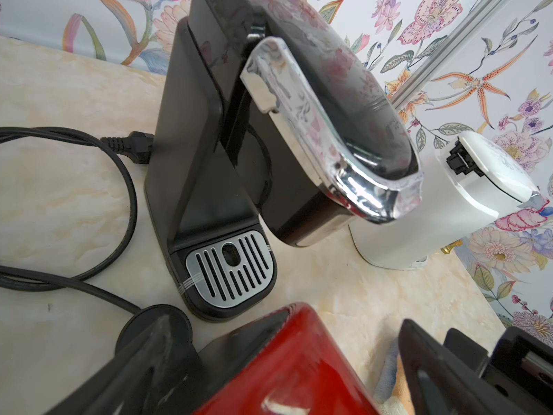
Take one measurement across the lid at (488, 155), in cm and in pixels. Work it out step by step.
Physical span ≈ 12.1 cm
Opposite edges: (464, 131), (530, 197)
Apparent span = √((530 - 464)² + (197 - 131)²) = 93 px
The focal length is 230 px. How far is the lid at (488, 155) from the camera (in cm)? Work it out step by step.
Depth = focal length × physical span / apparent span = 230 × 12.1 / 93 = 29.9 cm
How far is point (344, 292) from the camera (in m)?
0.364
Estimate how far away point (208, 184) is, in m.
0.194
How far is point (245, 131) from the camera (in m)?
0.146
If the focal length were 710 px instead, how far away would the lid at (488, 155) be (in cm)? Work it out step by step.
Depth = focal length × physical span / apparent span = 710 × 12.1 / 93 = 92.4 cm
